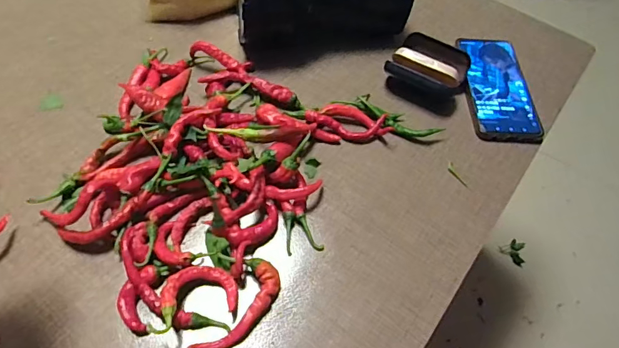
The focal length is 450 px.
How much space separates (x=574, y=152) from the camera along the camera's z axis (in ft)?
3.519

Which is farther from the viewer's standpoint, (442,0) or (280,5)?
(442,0)

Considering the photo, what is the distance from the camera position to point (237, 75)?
51.4cm

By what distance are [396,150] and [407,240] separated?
11.1 centimetres

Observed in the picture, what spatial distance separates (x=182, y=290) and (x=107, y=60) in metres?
0.324

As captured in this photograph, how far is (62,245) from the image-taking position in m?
0.417

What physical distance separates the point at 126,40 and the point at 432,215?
0.437 meters

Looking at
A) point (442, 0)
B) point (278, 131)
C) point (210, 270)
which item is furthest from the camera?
point (442, 0)

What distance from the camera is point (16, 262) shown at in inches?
16.00

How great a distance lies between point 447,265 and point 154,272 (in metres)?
0.264

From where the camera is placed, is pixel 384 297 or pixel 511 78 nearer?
pixel 384 297

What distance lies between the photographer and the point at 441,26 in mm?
643

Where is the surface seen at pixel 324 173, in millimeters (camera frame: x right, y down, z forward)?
(16, -1, 469)

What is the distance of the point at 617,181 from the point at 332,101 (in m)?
0.839

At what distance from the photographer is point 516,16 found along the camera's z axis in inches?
25.42

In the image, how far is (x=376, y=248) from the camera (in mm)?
425

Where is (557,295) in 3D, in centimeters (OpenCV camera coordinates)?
(66.1, 32.3, 117.8)

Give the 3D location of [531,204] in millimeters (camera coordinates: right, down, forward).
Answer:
(606, 83, 1198)

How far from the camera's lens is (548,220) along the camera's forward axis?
115.3 centimetres

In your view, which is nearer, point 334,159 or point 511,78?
point 334,159

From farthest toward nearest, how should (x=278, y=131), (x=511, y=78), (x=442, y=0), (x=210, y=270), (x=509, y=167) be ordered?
(x=442, y=0)
(x=511, y=78)
(x=509, y=167)
(x=278, y=131)
(x=210, y=270)

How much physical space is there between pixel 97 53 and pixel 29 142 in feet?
0.478

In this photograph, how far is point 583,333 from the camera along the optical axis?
1.110 m
